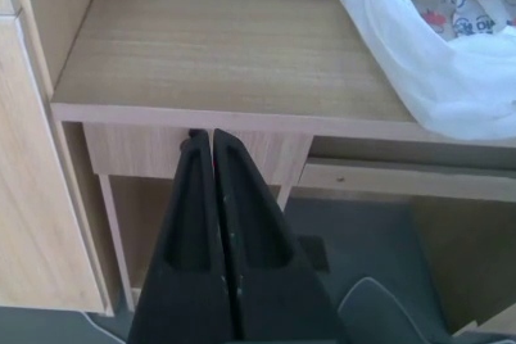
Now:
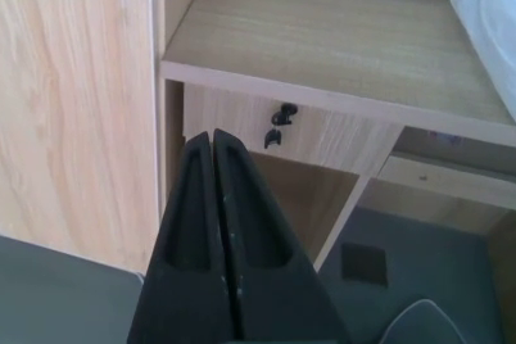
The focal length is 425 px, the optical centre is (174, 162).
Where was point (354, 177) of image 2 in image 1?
[277, 188]
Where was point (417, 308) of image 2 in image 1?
[361, 287]
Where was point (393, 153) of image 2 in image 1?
[308, 160]
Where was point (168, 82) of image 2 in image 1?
[65, 124]
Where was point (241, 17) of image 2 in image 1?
[135, 40]
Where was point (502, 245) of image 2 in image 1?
[424, 213]
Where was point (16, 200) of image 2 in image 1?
out of view
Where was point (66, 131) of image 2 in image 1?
out of view
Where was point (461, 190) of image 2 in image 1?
[377, 186]
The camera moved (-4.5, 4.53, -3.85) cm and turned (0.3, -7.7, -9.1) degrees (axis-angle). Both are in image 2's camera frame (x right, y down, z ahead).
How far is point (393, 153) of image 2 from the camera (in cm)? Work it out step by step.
Match in image 1: (308, 160)
Lens distortion: small
Without the rotation = (308, 160) rotated by (-0.3, 7.7, 9.1) degrees = (372, 189)
Parallax in y = 189 − 153 = 36 px
Pixels from centre = 189 − 162 = 27 px
Depth = (focal length × move down − pixels from centre × move ahead) ÷ parallax = (425 × 4.53 − 27 × (-3.85)) ÷ 36 = (1925.25 − (-103.95)) ÷ 36 = 2029.2 ÷ 36 = 56.4 cm
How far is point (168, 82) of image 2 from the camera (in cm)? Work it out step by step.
Match in image 1: (65, 124)
Lens distortion: small
Without the rotation = (65, 124) rotated by (-0.3, 7.7, 9.1) degrees = (131, 115)
Parallax in x = 131 − 168 = -37 px
Pixels from centre = 131 − 174 = -43 px
Depth = (focal length × move right − pixels from centre × move ahead) ÷ parallax = (425 × (-4.5) − (-43) × (-3.85)) ÷ (-37) = (-1912.5 − 165.55) ÷ (-37) = -2078.05 ÷ (-37) = 56.2 cm
